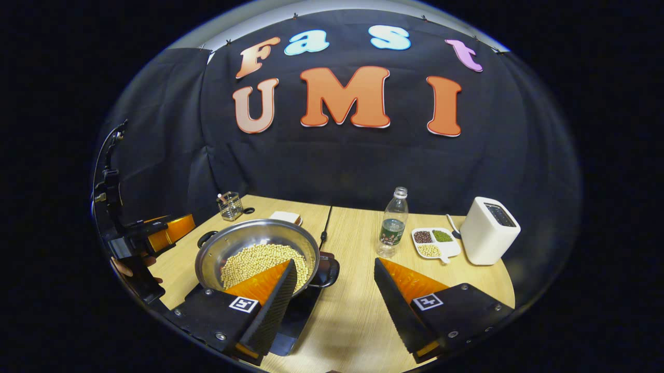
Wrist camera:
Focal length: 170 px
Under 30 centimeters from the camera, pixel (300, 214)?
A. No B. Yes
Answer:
A
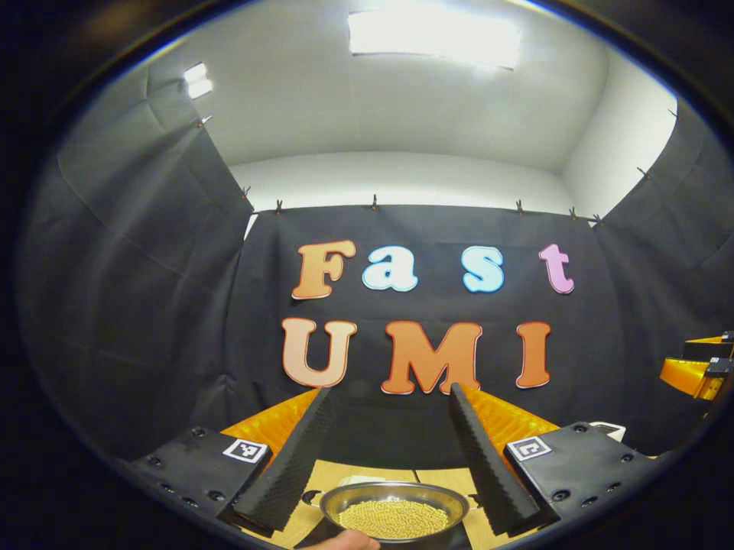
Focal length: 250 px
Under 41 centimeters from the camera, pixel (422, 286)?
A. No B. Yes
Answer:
A
